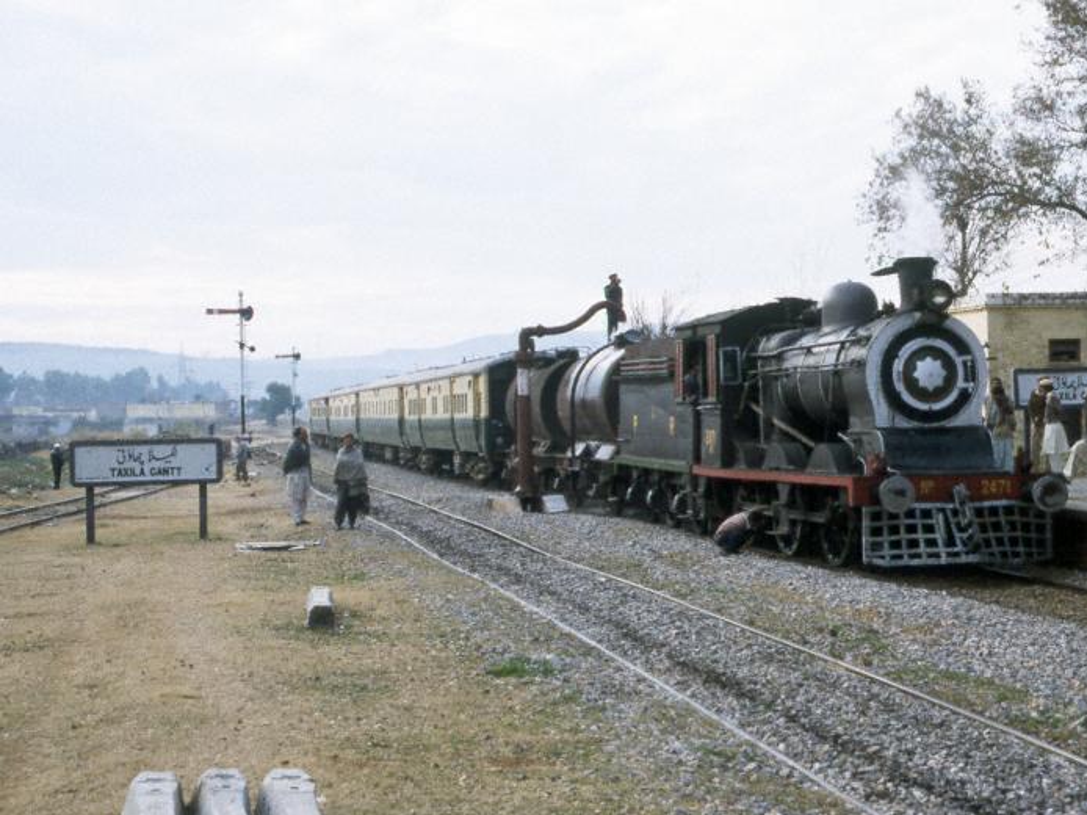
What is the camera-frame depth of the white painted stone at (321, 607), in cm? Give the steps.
Edges: (319, 585), (319, 627)
True span across the view ≈ 36.7 cm
Span in pixels = 627 − 585 = 42 px
Focal length ≈ 1340 px
Depth = focal length × true span / span in pixels = 1340 × 36.7 / 42 = 1170.9 cm
